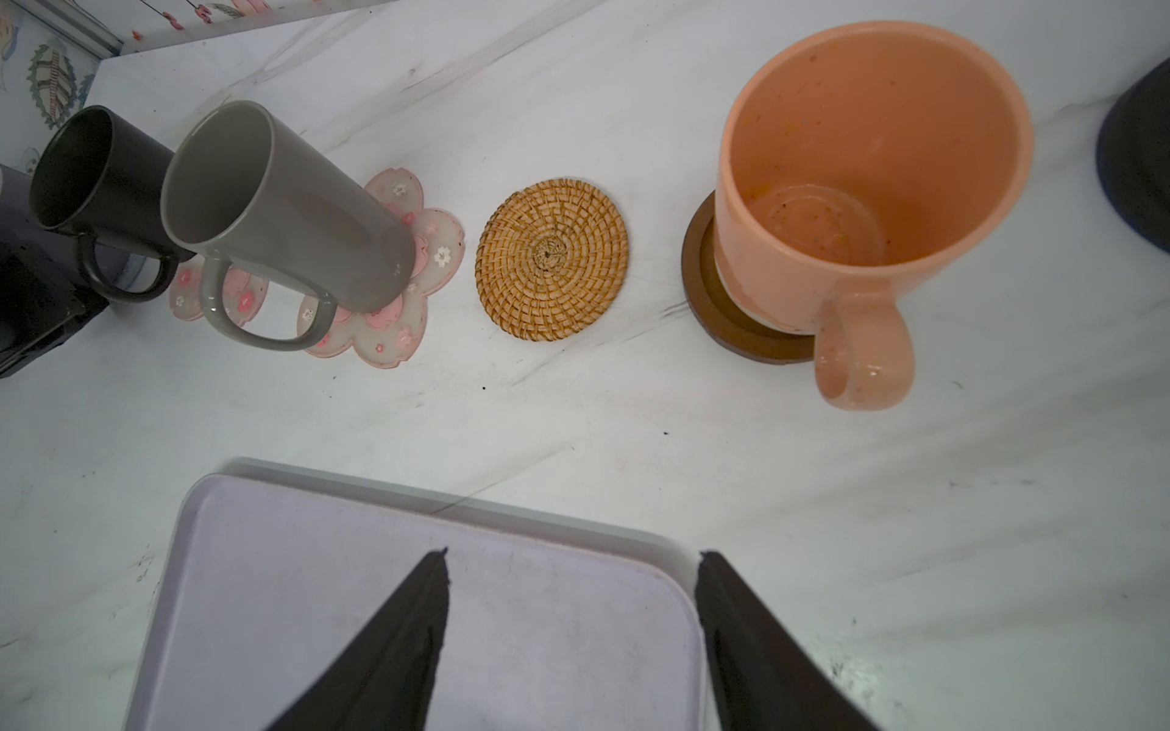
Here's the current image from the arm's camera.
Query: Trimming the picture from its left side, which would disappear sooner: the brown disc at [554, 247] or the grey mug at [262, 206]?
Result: the grey mug
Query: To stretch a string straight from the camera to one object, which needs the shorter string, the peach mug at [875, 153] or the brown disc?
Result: the peach mug
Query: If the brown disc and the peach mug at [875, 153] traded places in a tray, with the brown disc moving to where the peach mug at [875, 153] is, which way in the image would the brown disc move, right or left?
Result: right
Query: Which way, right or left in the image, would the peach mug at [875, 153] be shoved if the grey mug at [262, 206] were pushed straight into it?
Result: right
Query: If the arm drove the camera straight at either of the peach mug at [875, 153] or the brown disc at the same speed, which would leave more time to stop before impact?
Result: the brown disc
